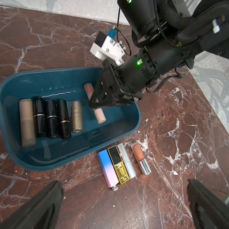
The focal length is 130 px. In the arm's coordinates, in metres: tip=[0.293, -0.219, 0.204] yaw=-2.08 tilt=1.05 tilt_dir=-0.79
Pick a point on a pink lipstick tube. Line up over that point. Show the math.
Pink lipstick tube: pixel (100, 116)
Where the gripper would land: (79, 190)
Offset right in the image: about 0.020 m
Offset up in the image: about 0.139 m
Image right, in the arm's axes = (cos(yaw), sin(yaw)) = (cos(-2.08), sin(-2.08)) = (-0.487, -0.873)
Image up, in the arm's axes = (-sin(yaw), cos(yaw)) = (0.873, -0.487)
Move = offset right * image right + offset up * image up = 0.020 * (-0.487, -0.873) + 0.139 * (0.873, -0.487) = (0.112, -0.085) m
New position = tip + move = (0.293, -0.219) + (0.112, -0.085) = (0.405, -0.304) m
Length of the move = sqrt(0.112^2 + (-0.085)^2) = 0.141 m
Lined up to begin with (within 0.02 m)? 0.141 >= 0.02, so no
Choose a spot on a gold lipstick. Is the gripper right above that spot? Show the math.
Gold lipstick: pixel (77, 116)
Where the gripper would land: (79, 190)
Offset right in the image: about -0.029 m
Offset up in the image: about 0.132 m
Image right, in the arm's axes = (cos(yaw), sin(yaw)) = (cos(-2.08), sin(-2.08)) = (-0.487, -0.873)
Image up, in the arm's axes = (-sin(yaw), cos(yaw)) = (0.873, -0.487)
Move = offset right * image right + offset up * image up = -0.029 * (-0.487, -0.873) + 0.132 * (0.873, -0.487) = (0.129, -0.039) m
New position = tip + move = (0.293, -0.219) + (0.129, -0.039) = (0.422, -0.258) m
Length of the move = sqrt(0.129^2 + (-0.039)^2) = 0.135 m
Lined up (within 0.02 m)? 0.135 >= 0.02, so no
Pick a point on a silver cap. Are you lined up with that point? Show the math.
Silver cap: pixel (145, 167)
Where the gripper would land: (79, 190)
Offset right in the image: about 0.143 m
Offset up in the image: about 0.044 m
Image right, in the arm's axes = (cos(yaw), sin(yaw)) = (cos(-2.08), sin(-2.08)) = (-0.487, -0.873)
Image up, in the arm's axes = (-sin(yaw), cos(yaw)) = (0.873, -0.487)
Move = offset right * image right + offset up * image up = 0.143 * (-0.487, -0.873) + 0.044 * (0.873, -0.487) = (-0.031, -0.146) m
New position = tip + move = (0.293, -0.219) + (-0.031, -0.146) = (0.262, -0.365) m
Length of the move = sqrt((-0.031)^2 + (-0.146)^2) = 0.149 m
Lined up (within 0.02 m)? 0.149 >= 0.02, so no
